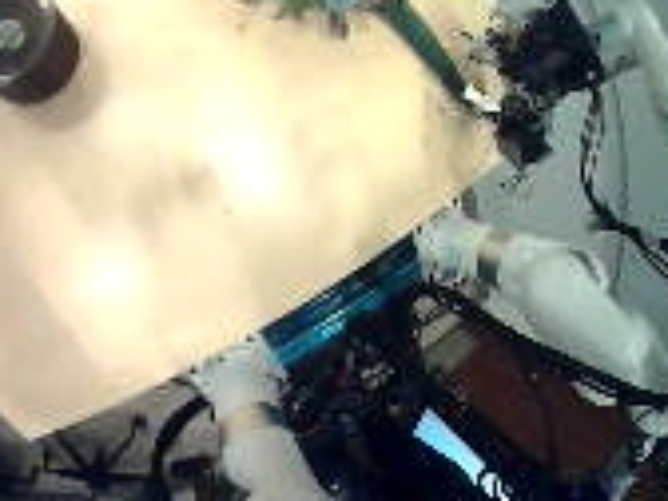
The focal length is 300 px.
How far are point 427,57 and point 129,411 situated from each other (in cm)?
166.1

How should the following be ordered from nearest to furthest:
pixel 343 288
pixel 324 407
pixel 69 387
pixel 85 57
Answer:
pixel 85 57 → pixel 69 387 → pixel 343 288 → pixel 324 407

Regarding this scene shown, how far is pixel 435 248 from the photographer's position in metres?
0.568

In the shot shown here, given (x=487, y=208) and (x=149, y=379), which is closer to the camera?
(x=149, y=379)

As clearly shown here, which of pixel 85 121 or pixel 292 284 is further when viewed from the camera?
pixel 292 284

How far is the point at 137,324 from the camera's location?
0.324m

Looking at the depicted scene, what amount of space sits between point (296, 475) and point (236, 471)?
0.070 metres

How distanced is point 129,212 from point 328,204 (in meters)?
0.263

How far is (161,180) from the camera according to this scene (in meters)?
0.298

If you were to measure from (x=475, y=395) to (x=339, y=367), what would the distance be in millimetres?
1234

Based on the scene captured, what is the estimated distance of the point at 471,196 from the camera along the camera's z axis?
157.4cm

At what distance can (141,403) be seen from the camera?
3.599 feet

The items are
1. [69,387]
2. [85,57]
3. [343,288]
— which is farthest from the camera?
[343,288]

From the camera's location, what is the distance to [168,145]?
0.960 feet

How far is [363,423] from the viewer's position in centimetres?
91.0

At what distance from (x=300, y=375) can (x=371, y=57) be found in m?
0.572

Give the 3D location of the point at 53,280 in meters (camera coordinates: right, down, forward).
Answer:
(-0.334, 0.043, 0.254)

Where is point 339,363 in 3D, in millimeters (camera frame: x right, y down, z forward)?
(22, 241, 634)

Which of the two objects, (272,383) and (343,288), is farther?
(343,288)

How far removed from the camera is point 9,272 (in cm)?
22.0

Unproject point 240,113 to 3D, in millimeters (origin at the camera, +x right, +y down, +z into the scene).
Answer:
(-105, -168, 326)

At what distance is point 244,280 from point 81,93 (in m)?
0.315

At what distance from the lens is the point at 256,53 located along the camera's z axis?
317 millimetres
